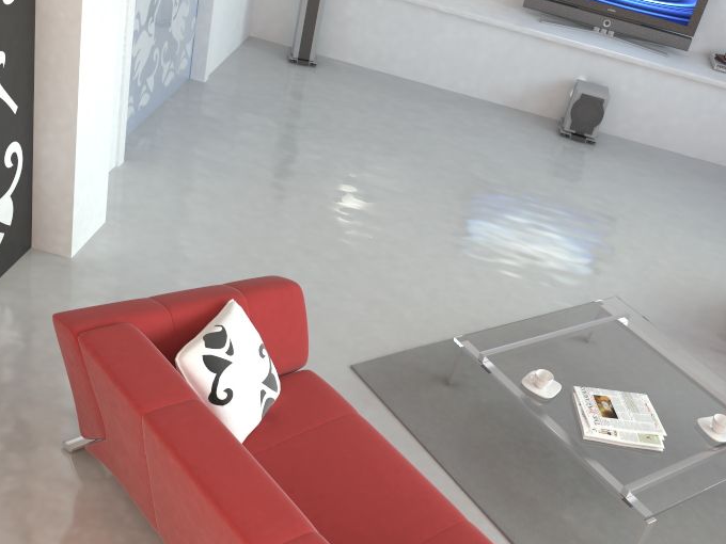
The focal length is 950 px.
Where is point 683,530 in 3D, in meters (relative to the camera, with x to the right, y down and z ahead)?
(1.32, 1.07, 3.84)

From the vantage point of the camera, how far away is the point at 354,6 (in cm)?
750

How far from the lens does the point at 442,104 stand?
740 centimetres

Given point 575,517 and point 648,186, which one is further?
point 648,186

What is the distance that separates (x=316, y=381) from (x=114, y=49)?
1.95m

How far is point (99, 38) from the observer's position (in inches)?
167

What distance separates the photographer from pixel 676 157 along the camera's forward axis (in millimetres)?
7491

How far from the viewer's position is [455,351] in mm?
4575

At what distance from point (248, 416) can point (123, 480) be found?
0.47 metres

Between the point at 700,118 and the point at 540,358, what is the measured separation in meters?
4.06

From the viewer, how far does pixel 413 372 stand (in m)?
4.36

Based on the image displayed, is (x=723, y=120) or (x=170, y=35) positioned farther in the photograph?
(x=723, y=120)

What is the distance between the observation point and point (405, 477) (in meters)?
3.21

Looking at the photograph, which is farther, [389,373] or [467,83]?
[467,83]

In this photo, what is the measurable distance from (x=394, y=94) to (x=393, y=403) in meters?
3.75

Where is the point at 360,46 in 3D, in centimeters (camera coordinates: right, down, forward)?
(-2, -180, 765)

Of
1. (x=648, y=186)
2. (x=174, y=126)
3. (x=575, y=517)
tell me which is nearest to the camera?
(x=575, y=517)

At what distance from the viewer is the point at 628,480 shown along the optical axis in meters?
3.59

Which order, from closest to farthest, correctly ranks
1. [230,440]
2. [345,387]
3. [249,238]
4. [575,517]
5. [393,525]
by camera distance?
1. [230,440]
2. [393,525]
3. [575,517]
4. [345,387]
5. [249,238]

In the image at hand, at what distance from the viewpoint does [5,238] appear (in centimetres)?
431

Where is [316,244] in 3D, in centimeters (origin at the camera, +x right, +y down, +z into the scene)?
(-25, -15, 519)

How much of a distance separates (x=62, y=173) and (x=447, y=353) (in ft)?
6.49

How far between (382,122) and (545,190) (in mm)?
1279
